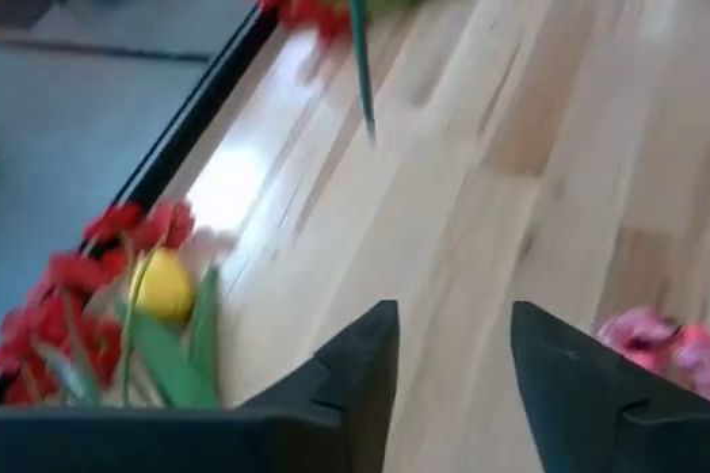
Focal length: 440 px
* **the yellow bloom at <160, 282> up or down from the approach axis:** Down.
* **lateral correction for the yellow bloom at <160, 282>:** Left.
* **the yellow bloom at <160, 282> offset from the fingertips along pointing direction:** 5 inches.
